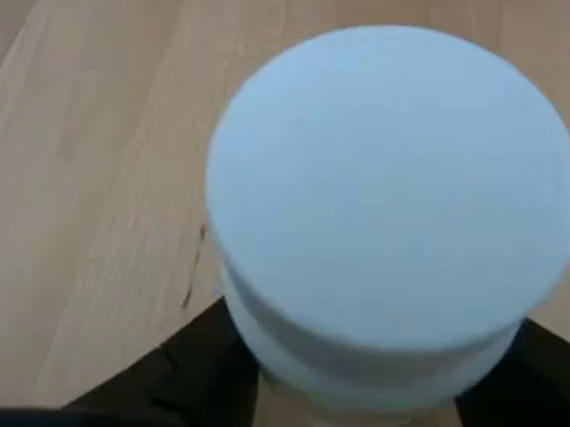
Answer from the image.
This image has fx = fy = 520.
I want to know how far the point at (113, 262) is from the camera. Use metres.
0.127 m
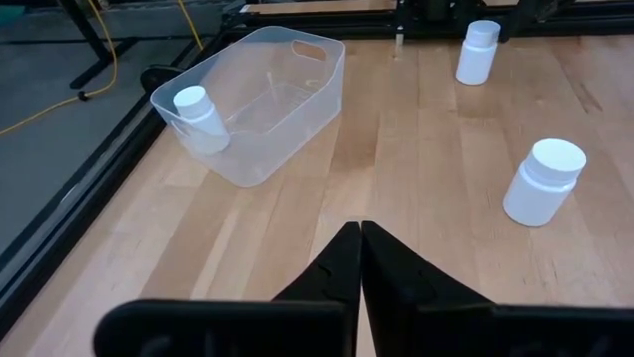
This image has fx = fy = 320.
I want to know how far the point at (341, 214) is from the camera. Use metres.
0.309 m
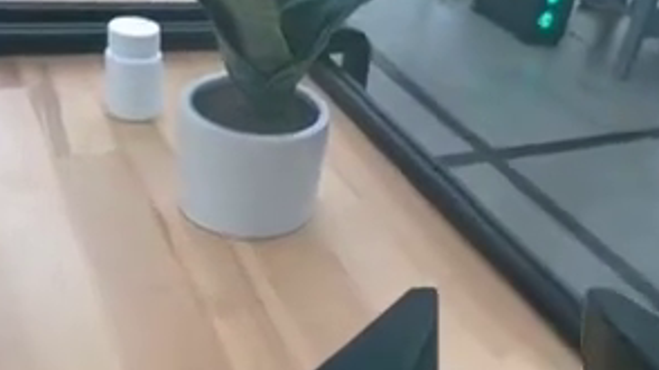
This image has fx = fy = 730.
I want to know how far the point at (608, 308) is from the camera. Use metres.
0.091 m
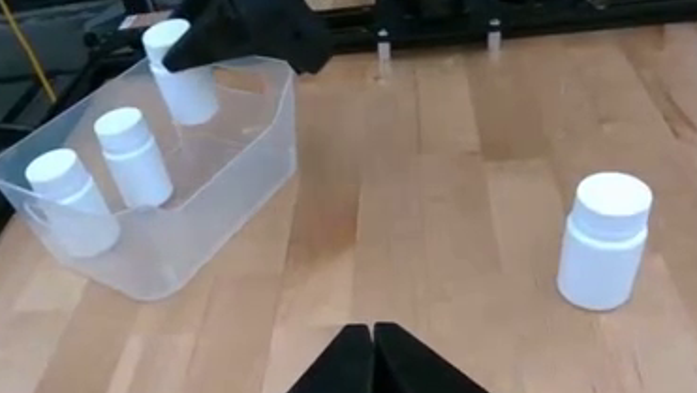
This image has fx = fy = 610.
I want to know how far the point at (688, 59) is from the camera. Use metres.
0.548 m
